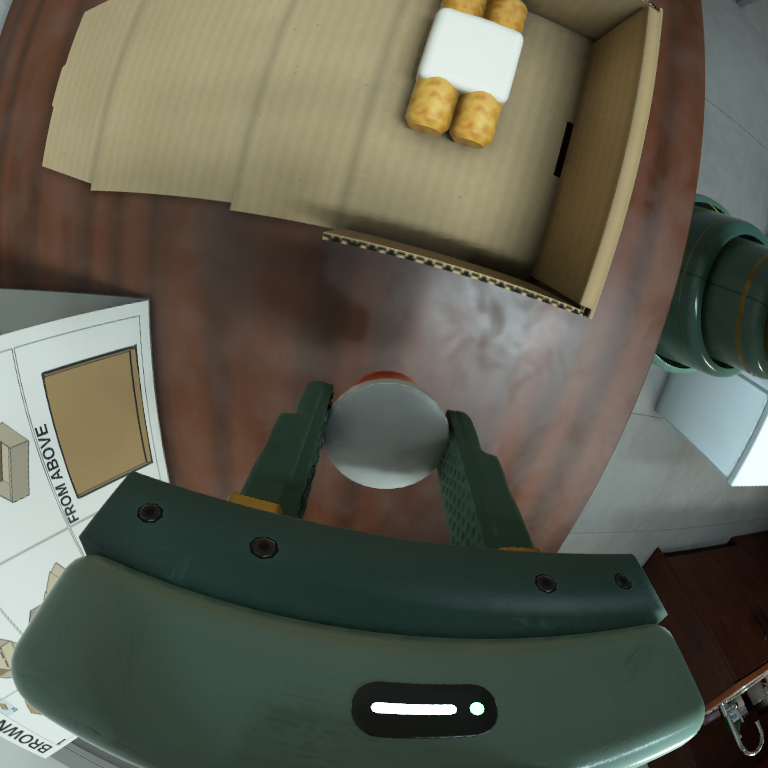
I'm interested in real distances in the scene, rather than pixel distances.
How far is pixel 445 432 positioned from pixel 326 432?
42 millimetres

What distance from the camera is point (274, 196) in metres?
0.186

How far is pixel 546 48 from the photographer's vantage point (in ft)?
0.472

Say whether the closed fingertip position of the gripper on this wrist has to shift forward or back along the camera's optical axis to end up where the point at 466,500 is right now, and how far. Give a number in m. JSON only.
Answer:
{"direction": "back", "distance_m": 0.048}

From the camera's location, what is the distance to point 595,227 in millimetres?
140

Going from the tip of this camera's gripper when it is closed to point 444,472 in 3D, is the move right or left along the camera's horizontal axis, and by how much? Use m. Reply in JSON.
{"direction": "right", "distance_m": 0.021}

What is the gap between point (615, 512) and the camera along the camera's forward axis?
53.45 inches

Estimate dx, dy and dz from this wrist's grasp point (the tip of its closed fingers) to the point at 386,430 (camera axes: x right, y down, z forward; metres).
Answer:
(0.000, 0.003, -0.020)

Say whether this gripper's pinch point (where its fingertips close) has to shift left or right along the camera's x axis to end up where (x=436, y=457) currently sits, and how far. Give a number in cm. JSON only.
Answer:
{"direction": "right", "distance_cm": 1.9}

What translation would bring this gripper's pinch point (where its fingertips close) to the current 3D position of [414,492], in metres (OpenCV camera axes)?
(0.022, 0.067, 0.120)

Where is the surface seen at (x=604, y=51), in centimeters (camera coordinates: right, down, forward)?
(12.2, -18.5, 12.5)

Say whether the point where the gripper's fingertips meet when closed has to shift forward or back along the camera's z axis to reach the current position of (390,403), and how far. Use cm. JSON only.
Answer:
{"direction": "back", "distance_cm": 2.4}

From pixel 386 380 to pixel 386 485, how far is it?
0.043m

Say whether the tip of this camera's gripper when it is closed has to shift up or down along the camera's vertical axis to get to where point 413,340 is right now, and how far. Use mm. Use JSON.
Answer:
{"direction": "up", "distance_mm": 40}

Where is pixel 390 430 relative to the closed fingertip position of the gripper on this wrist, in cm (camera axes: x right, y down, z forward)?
(0.2, 0.3, -2.0)

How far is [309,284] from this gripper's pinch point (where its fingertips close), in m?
0.102

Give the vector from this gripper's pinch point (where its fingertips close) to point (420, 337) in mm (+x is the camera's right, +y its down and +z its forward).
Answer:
(21, -41, 71)

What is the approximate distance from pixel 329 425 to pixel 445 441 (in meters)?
0.042

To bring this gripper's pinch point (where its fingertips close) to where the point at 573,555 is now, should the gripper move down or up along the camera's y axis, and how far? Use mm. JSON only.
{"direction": "down", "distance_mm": 22}

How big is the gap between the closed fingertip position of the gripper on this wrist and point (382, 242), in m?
0.076
